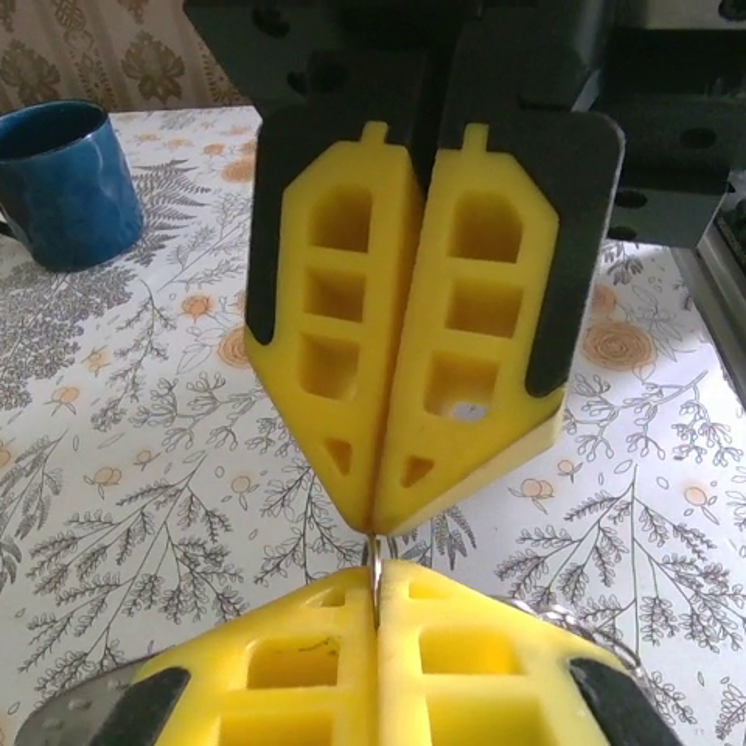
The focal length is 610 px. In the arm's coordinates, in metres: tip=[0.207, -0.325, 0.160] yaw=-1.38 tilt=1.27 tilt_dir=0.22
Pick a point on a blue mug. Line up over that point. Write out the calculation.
Blue mug: at (48, 162)
Where the gripper would land: below the picture
Offset right in the picture ≈ -0.197 m
Offset up in the picture ≈ 0.301 m
Picture right, in the arm's axes = (cos(yaw), sin(yaw)) = (cos(-1.38), sin(-1.38)) = (0.190, -0.982)
Picture up, in the arm's axes = (-sin(yaw), cos(yaw)) = (0.982, 0.190)
Move = offset right · picture right + offset up · picture up = -0.197 · (0.190, -0.982) + 0.301 · (0.982, 0.190) = (0.258, 0.251) m
New position = tip + move = (0.207, -0.325) + (0.258, 0.251) = (0.465, -0.074) m
Length of the move = √(0.258² + 0.251²) = 0.360 m
Lined up already (within 0.02 m)? 0.360 ≥ 0.02, so no
